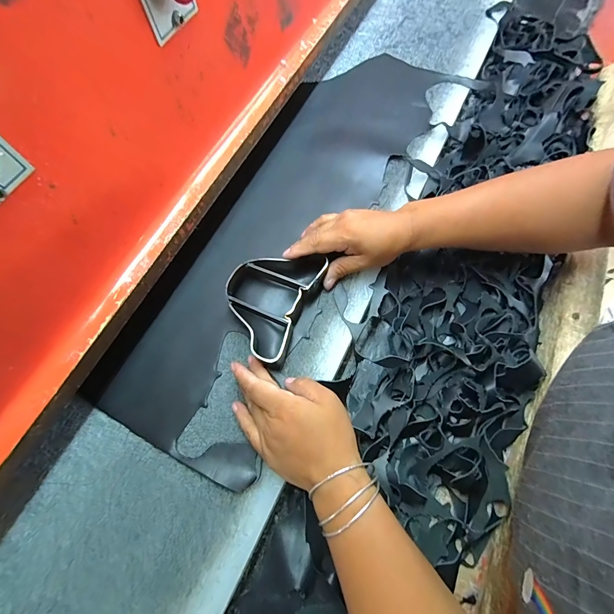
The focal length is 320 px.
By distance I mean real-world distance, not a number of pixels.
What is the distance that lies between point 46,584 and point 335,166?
1.836ft

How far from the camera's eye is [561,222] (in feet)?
1.04

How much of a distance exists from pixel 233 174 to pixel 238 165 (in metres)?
0.01

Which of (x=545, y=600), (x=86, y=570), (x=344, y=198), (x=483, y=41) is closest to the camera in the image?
(x=545, y=600)

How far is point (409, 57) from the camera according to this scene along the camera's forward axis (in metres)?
0.57

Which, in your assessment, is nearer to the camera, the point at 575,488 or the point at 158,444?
the point at 575,488

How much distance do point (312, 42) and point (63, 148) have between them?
41.4 cm

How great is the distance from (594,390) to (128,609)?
1.320 ft

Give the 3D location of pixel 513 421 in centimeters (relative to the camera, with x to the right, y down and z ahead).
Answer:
(21.5, 11.9, 33.5)

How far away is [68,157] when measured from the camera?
0.25m

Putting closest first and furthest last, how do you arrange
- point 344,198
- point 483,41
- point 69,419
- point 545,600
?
point 545,600 < point 69,419 < point 344,198 < point 483,41

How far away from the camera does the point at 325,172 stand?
45.9 centimetres

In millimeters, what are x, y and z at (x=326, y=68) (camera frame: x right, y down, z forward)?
(35, -419, 563)

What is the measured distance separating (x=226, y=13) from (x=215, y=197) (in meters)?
0.19

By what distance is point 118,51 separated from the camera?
0.25 meters

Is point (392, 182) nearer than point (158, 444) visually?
No

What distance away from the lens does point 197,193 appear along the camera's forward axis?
376 mm

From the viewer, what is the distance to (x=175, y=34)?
0.943 ft

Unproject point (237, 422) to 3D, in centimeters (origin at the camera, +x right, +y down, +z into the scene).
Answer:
(-7.3, 12.3, 34.0)

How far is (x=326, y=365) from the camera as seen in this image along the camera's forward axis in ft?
1.18

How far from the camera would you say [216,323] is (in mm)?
388

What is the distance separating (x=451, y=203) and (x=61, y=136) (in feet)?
1.19
